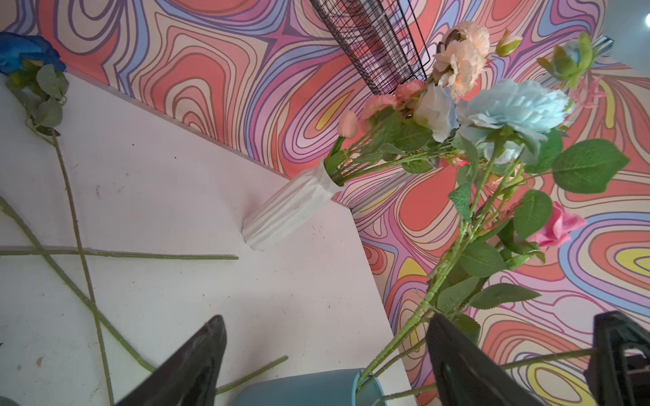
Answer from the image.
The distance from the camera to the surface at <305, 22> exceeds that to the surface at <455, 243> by 23.5 cm.
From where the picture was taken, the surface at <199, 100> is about 52.1 cm away.
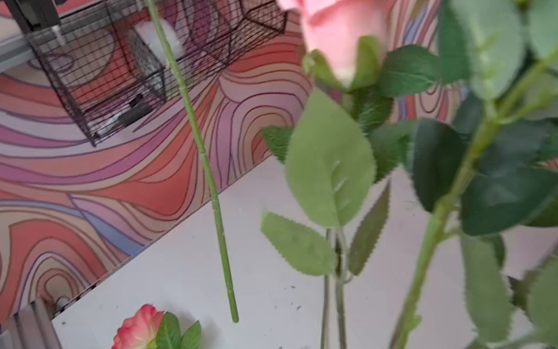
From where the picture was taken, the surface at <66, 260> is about 68.9 cm away.
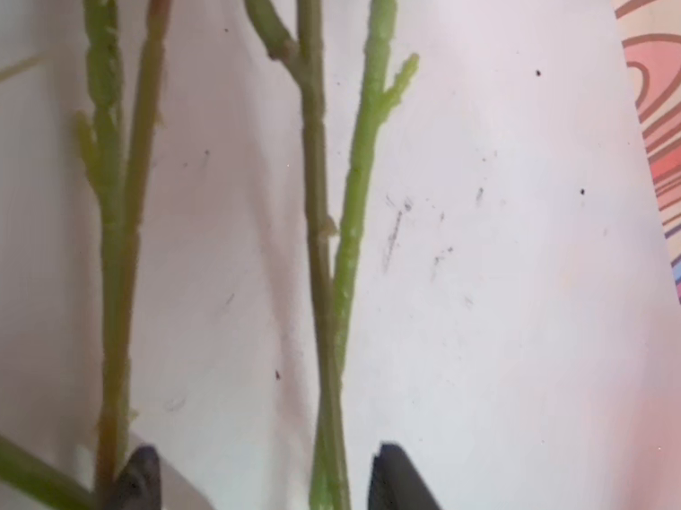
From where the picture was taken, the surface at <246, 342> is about 13.5 cm away.
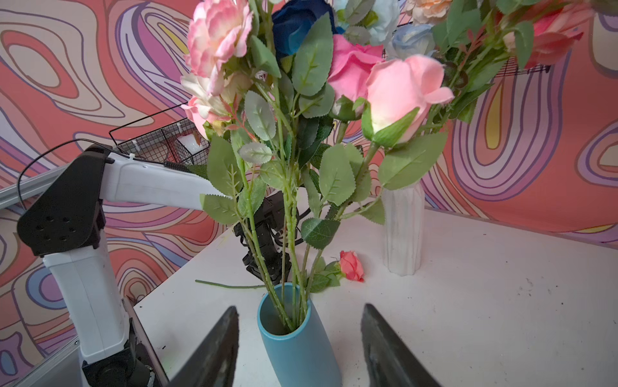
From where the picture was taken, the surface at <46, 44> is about 46.9 cm away.
